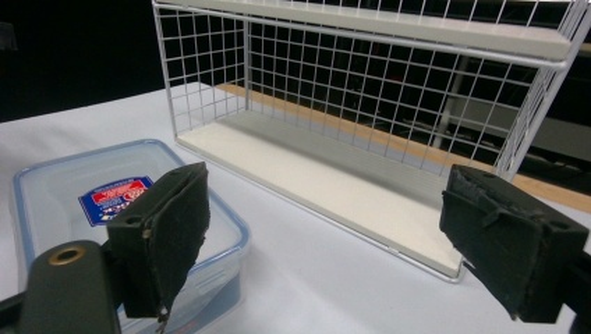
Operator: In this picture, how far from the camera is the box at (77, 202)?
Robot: approx. 0.222 metres
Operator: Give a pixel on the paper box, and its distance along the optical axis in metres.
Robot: not in this picture
